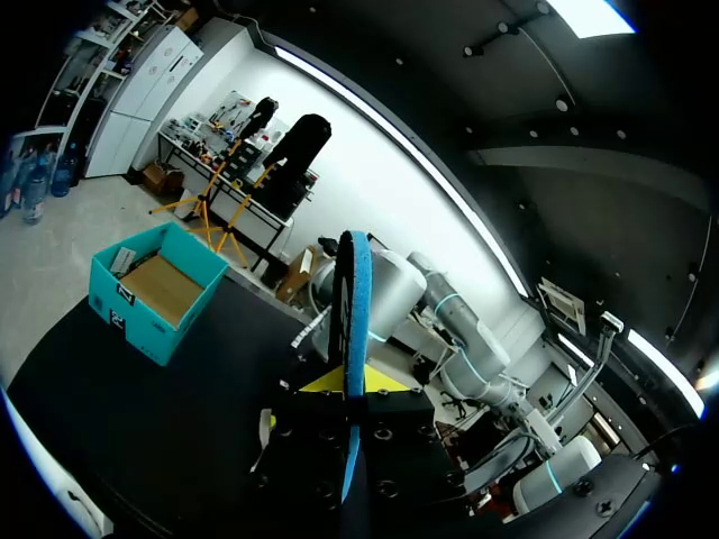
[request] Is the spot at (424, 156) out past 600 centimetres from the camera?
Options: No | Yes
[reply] No
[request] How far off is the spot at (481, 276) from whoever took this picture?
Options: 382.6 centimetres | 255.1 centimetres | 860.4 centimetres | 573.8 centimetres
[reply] 382.6 centimetres
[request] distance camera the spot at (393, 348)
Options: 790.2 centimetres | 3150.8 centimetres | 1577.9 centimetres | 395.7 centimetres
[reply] 395.7 centimetres
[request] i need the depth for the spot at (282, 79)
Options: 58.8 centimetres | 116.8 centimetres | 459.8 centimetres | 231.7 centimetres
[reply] 231.7 centimetres
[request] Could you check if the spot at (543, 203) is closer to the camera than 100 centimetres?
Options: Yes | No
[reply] No
